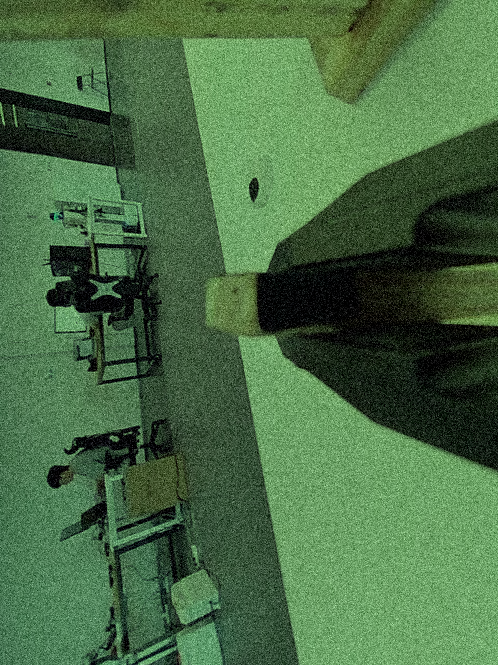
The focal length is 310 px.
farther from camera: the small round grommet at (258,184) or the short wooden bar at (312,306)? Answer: the small round grommet
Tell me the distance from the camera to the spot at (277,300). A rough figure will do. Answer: 0.07 metres
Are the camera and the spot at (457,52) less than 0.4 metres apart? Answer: yep
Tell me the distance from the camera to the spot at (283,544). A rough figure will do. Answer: 0.38 metres
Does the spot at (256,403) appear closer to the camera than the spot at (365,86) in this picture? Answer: nope
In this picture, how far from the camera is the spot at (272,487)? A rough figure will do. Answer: 0.40 metres
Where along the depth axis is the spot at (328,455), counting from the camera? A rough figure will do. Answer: 0.30 metres
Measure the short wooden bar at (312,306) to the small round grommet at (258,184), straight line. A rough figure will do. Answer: 0.36 metres
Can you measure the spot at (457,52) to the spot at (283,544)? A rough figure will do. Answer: 0.48 metres
